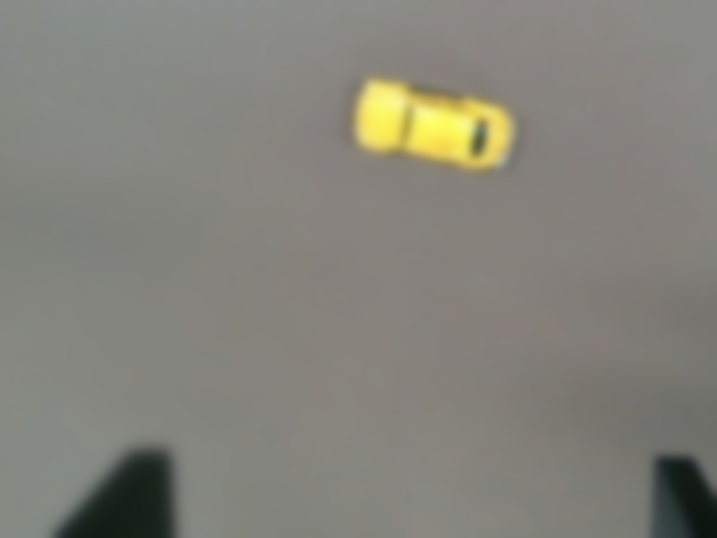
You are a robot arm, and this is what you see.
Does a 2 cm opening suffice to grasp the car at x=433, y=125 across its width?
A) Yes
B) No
B
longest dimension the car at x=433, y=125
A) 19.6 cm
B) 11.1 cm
B
